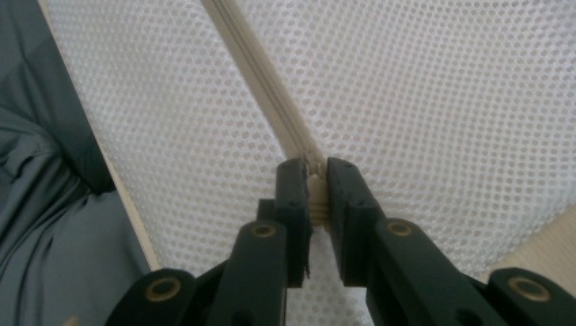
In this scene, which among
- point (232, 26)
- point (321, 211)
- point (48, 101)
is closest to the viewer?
point (321, 211)

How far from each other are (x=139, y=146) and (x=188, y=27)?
5.2 cm

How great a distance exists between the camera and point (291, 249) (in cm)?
7.8

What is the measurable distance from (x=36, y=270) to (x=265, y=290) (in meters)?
0.21

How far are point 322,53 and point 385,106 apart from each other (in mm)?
34

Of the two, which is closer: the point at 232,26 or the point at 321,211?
the point at 321,211

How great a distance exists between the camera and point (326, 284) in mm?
98

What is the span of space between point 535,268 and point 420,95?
0.08 m

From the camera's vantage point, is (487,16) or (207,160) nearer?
(207,160)

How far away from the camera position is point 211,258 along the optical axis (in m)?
0.10

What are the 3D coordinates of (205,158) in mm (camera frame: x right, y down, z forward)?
(-29, -2, 104)

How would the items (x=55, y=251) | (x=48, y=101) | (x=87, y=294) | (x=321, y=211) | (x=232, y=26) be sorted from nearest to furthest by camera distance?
1. (x=321, y=211)
2. (x=232, y=26)
3. (x=87, y=294)
4. (x=55, y=251)
5. (x=48, y=101)

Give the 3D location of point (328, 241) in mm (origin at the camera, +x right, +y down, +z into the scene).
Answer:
(14, 26, 99)

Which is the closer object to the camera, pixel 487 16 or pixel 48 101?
pixel 487 16

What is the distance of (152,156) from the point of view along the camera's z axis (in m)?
0.11

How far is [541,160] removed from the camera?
0.393 feet

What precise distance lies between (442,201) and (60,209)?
11.09 inches

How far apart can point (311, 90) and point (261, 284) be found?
8.1 centimetres

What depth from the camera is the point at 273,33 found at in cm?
12.5

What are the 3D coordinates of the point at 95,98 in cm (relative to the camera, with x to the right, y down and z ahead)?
(-8.3, -2.8, 12.6)

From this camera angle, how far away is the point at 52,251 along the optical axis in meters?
0.20

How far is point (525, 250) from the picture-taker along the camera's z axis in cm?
11.7

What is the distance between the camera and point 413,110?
12.4 cm
